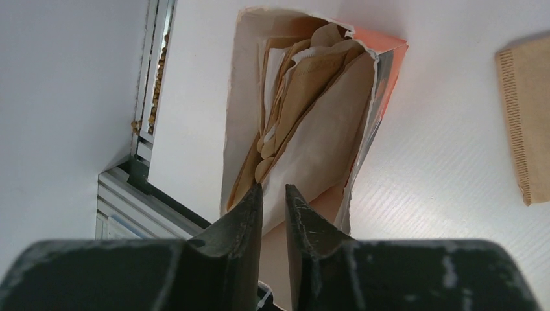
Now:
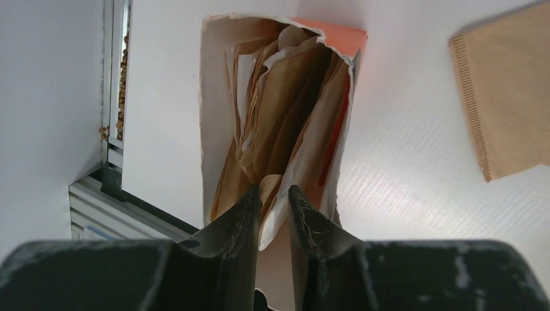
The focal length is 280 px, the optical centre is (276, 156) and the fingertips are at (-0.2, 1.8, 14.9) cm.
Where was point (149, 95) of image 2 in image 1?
[183, 92]
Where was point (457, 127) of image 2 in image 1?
[497, 144]
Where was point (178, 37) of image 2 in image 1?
[216, 38]
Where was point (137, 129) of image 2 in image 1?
[168, 123]
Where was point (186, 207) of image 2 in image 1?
[205, 203]
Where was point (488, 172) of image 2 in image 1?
[529, 194]
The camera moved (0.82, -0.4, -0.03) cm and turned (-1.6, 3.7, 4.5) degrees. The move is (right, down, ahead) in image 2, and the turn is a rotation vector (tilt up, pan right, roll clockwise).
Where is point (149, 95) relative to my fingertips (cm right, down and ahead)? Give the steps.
In image 1: (183, 92)
Lens distortion: small
Without the rotation = (183, 92) rotated by (1.6, -3.7, -4.5) degrees = (157, 91)
Disparity in x = 157 - 149 = 8 px, too small to triangulate
Estimated depth ≈ 27.6 cm
Right of the camera = (x - centre x) · depth / focal length = (149 - 276) · 27.6 / 280 = -12.5 cm
Down from the camera = (y - centre y) · depth / focal length = (95 - 156) · 27.6 / 280 = -6.0 cm
From the fingertips = (right, down, depth) - fingertips = (-12.5, -6.0, 27.6) - (-0.2, 1.8, 14.9) = (-12.3, -7.8, 12.7) cm
Is that point where the fingertips would close? no
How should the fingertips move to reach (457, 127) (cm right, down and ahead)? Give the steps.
In image 1: (497, 144)
Lens distortion: small
Without the rotation = (497, 144) rotated by (1.6, -3.7, -4.5) degrees = (468, 121)
Disparity in x = 468 - 457 = 11 px
Pixels from centre = 468 - 276 = 192 px
Depth = (focal length · move right - pixels from centre · move ahead) / disparity = (280 · 0.82 - 192 · (-0.03)) / 11 = (229.6 - (-5.76)) / 11 = 235.36 / 11 = 21.4 cm
Right of the camera ≈ 14.0 cm
Down from the camera ≈ -2.3 cm
From the fingertips = (right, down, depth) - fingertips = (14.0, -2.3, 21.4) - (-0.2, 1.8, 14.9) = (14.2, -4.1, 6.5) cm
Is that point where the fingertips would close? no
